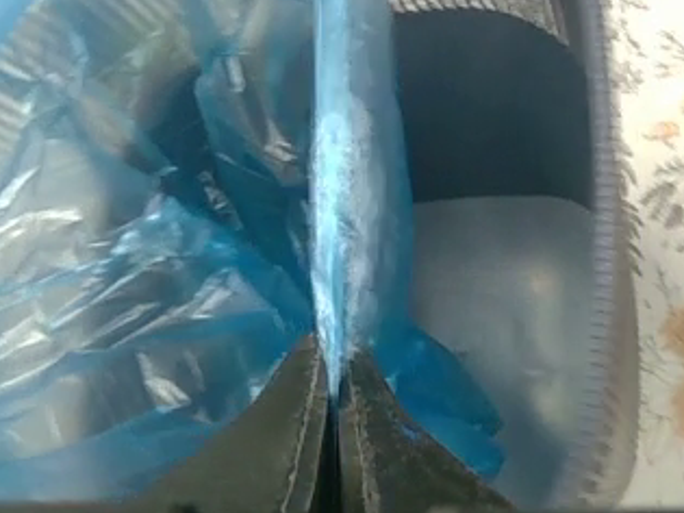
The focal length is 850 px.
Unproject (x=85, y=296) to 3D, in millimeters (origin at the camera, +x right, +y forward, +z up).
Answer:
(-87, 289, -14)

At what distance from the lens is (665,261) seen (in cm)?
47.4

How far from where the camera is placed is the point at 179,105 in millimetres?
308

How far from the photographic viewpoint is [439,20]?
1.143 ft

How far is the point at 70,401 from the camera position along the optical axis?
0.904 ft

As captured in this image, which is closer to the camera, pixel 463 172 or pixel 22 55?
pixel 22 55

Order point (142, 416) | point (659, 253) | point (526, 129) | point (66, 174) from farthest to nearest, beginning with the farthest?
point (659, 253), point (526, 129), point (66, 174), point (142, 416)

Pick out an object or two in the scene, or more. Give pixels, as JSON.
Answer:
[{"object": "film", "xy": [100, 248]}, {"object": "bin", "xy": [596, 161]}]

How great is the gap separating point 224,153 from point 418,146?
186 millimetres

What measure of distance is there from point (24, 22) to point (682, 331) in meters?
0.362

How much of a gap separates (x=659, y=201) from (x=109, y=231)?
32.3cm

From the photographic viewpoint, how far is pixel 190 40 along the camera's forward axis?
294 mm

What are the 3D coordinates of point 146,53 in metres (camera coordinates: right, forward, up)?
(-0.068, 0.296, 0.071)

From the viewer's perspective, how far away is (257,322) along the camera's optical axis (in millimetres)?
288

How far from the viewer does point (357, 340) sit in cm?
13.2

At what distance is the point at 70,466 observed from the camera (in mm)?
265

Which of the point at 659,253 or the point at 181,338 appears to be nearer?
the point at 181,338

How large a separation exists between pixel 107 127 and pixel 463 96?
0.184 meters
